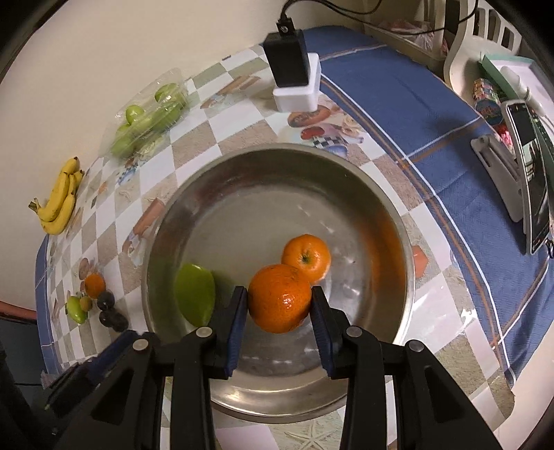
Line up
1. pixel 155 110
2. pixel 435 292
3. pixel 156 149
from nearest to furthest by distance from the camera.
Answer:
1. pixel 435 292
2. pixel 155 110
3. pixel 156 149

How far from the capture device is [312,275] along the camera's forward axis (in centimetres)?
14.6

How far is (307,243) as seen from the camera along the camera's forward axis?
14.9 cm

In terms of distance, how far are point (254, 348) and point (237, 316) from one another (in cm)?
9.4

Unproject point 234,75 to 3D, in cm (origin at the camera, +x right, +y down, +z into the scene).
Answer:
(-7.2, -28.1, 28.3)

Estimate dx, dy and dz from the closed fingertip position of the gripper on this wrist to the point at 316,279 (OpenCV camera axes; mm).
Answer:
(28, -7, 19)

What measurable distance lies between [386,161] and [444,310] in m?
0.15

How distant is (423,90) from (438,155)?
0.409 ft

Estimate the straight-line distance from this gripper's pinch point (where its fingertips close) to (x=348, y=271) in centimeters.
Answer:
6.8

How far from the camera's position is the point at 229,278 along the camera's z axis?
0.19 meters

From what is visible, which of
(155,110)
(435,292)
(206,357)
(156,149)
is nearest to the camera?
(206,357)

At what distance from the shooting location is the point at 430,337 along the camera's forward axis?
0.420ft

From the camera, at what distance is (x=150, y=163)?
0.27m

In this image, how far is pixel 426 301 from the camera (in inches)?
5.43

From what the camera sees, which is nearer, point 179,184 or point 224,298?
point 224,298

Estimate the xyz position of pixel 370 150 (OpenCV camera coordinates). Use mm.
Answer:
(95, -88, 185)

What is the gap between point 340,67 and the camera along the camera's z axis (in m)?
0.23

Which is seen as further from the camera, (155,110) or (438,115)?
(155,110)

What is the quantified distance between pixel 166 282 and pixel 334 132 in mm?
234

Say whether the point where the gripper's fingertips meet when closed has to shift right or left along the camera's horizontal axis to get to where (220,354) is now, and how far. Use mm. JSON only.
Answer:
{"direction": "left", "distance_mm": 22}

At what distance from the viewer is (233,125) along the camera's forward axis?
242mm

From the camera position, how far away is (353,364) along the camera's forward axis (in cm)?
6.4

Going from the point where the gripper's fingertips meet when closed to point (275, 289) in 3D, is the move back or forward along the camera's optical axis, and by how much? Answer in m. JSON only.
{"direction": "back", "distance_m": 0.024}

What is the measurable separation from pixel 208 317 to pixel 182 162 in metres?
0.20

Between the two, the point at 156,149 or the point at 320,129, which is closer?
the point at 320,129

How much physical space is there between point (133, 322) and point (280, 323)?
216 millimetres

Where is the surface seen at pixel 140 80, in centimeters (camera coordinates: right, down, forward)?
(-27.6, -32.2, 27.5)
